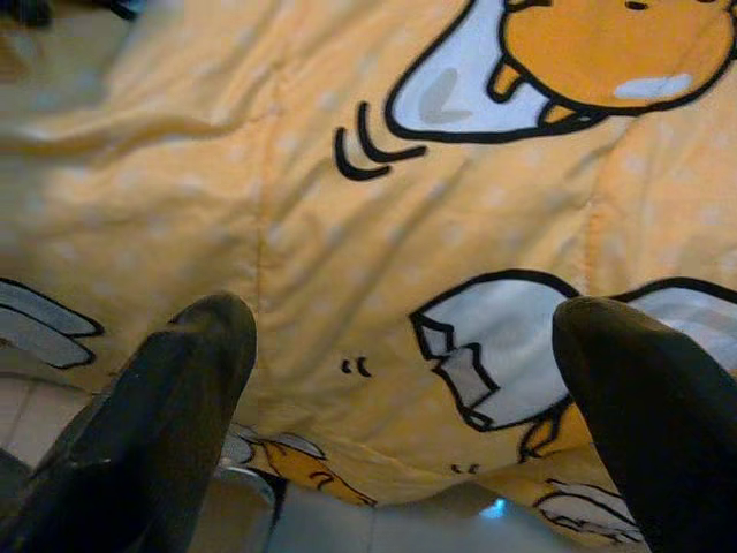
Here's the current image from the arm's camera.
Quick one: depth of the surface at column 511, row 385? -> approximately 26.9 cm
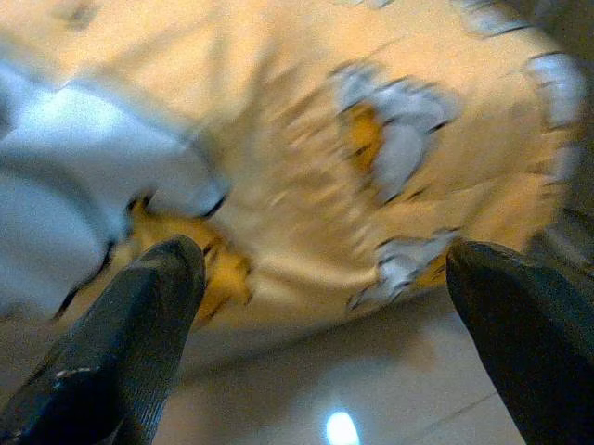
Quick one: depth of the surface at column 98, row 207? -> approximately 33.4 cm
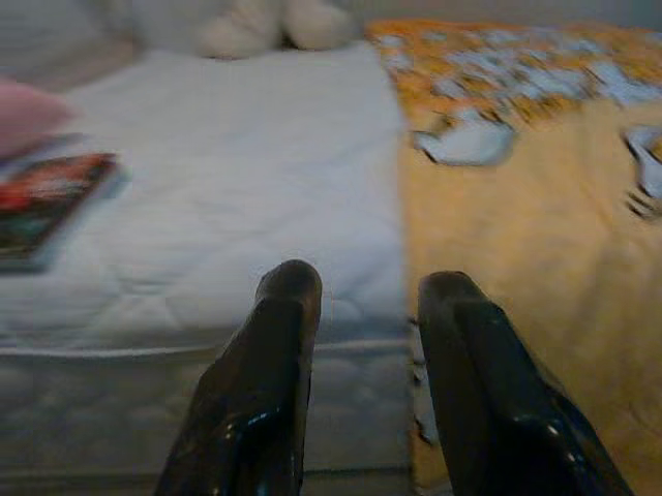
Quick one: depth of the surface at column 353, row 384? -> approximately 44.4 cm
